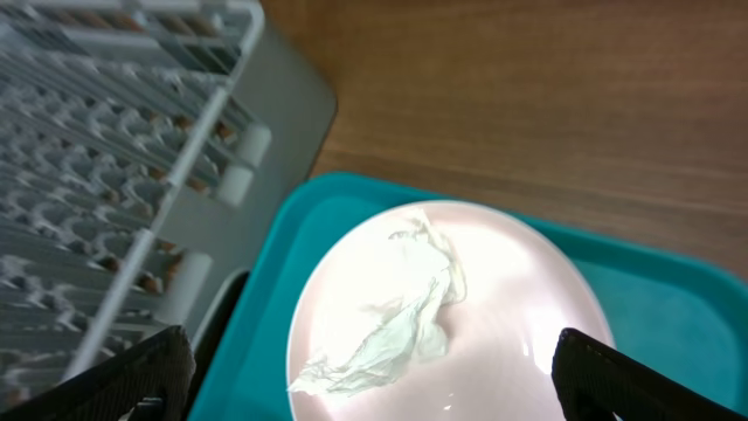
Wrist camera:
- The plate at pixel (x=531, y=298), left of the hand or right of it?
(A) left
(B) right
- (B) right
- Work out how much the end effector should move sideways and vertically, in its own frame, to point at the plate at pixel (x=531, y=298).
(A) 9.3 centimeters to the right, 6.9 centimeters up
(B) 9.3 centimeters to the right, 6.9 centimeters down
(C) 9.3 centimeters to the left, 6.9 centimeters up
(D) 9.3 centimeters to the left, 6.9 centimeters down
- (B) 9.3 centimeters to the right, 6.9 centimeters down
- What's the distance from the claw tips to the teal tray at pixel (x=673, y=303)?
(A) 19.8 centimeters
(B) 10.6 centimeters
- (A) 19.8 centimeters
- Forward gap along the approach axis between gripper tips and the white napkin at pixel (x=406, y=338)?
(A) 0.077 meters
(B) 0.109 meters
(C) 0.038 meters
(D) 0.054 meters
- (B) 0.109 meters
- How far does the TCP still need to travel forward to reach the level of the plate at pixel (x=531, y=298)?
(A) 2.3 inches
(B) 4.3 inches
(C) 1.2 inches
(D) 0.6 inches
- (B) 4.3 inches
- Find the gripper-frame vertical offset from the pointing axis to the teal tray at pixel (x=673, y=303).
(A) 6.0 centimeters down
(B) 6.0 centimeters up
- (A) 6.0 centimeters down
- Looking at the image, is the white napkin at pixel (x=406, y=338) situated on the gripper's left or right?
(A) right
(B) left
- (A) right
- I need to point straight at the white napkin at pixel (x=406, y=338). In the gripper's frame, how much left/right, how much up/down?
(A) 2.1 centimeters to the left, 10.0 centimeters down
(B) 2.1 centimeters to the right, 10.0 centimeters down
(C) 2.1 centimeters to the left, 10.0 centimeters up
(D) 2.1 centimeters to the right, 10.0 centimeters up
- (B) 2.1 centimeters to the right, 10.0 centimeters down
